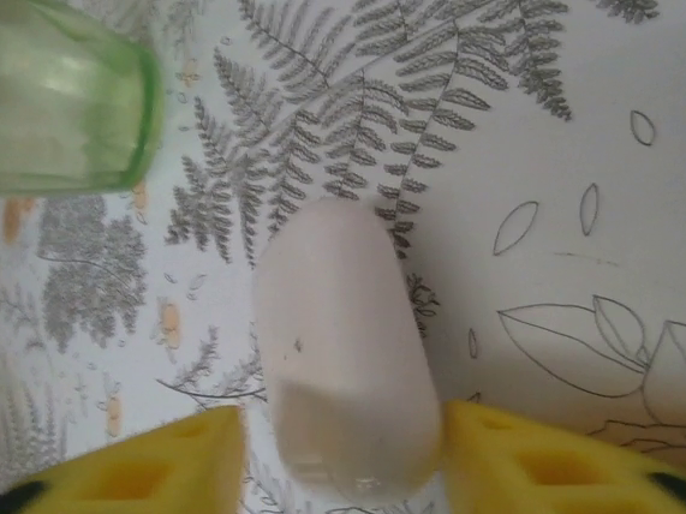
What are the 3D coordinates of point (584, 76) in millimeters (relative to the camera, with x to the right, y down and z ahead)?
(43, -32, 83)

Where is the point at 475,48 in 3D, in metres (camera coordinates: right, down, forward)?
(0.028, -0.044, 0.097)

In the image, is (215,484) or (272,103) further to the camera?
(272,103)

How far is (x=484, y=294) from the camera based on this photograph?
0.095 metres

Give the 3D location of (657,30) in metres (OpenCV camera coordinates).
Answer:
(0.052, -0.037, 0.076)

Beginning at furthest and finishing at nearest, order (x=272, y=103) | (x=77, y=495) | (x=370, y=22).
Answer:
(x=272, y=103), (x=370, y=22), (x=77, y=495)

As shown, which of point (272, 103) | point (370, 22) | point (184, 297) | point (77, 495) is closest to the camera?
point (77, 495)

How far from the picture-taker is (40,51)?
141mm

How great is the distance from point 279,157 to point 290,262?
4.6cm

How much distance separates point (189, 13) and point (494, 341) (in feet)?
0.520

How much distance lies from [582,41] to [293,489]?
0.126 m

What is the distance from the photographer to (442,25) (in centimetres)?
10.2

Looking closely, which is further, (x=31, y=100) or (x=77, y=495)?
(x=31, y=100)

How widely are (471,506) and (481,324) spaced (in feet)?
0.108

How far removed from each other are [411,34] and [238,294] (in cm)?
8.9

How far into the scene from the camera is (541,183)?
0.288ft

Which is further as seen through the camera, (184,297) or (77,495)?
(184,297)

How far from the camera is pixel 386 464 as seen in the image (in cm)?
8.8

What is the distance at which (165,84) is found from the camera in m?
0.179

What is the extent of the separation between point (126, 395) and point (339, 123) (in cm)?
14.7

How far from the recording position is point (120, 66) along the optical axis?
0.163 m

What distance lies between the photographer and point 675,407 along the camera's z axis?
0.074 meters

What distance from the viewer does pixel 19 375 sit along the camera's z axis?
286 mm
